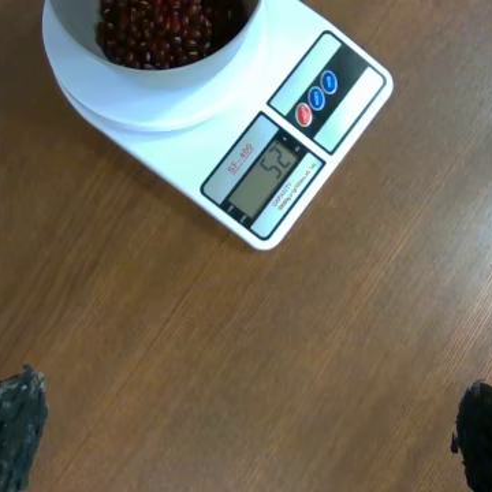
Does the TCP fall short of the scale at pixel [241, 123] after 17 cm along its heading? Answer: yes
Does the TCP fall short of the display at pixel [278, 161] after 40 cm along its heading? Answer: no
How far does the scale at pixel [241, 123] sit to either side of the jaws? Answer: 0.5 in to the left
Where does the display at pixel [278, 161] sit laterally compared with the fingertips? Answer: 0.5 in to the right
